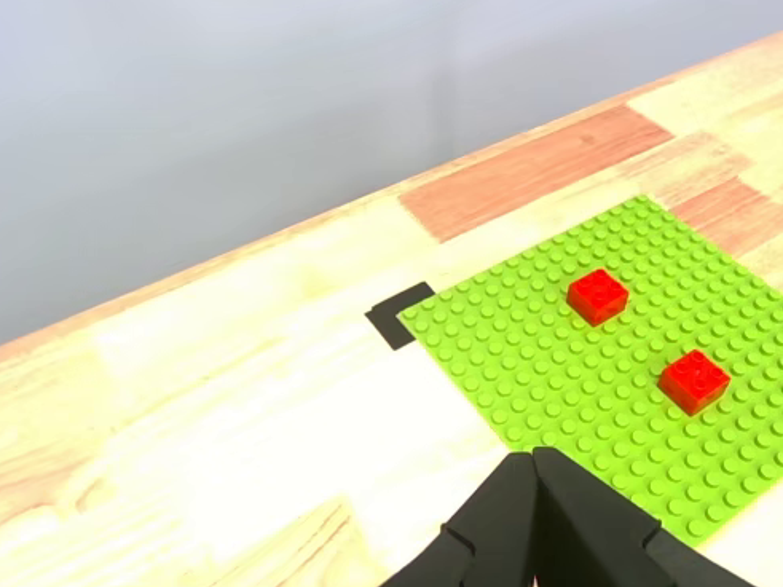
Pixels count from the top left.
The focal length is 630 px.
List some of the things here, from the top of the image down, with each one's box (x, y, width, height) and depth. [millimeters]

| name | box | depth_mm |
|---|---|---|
| red lego brick | [568, 270, 60, 55] | 457 |
| red lego brick | [659, 349, 71, 66] | 406 |

